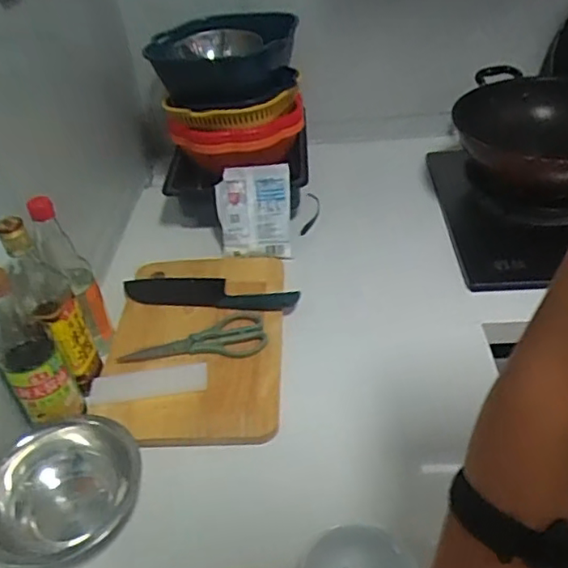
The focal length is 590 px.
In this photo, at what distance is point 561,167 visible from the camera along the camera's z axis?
86.7cm

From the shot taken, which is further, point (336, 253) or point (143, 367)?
point (336, 253)

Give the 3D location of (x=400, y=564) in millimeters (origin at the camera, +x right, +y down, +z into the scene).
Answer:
(107, 260, 545)

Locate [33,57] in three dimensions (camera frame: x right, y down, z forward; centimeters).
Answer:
(-41.2, -37.2, 96.8)

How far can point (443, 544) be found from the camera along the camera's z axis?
0.384 m

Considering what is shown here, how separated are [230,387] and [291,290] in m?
0.201

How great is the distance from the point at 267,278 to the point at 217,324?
0.406 ft

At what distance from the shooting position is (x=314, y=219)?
3.537 feet

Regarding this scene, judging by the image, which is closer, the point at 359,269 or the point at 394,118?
the point at 359,269

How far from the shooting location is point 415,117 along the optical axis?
1370mm

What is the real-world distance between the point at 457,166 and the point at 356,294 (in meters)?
0.427

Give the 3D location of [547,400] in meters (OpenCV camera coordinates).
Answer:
(0.146, 0.064, 0.326)

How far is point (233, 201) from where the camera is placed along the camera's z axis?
100.1cm

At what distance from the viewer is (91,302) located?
2.615 feet

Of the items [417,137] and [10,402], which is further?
[417,137]

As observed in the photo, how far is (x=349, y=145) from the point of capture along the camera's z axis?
135.0cm

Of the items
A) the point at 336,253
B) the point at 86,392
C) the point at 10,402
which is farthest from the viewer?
the point at 336,253

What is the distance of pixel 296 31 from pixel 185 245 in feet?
1.449

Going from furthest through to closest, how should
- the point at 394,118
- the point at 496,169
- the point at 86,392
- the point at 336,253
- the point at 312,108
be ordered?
the point at 394,118
the point at 312,108
the point at 336,253
the point at 496,169
the point at 86,392

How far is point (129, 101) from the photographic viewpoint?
1105mm

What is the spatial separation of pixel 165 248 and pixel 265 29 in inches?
20.87

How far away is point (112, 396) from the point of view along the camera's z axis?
0.749 metres

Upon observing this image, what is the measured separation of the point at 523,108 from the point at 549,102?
5.2 centimetres
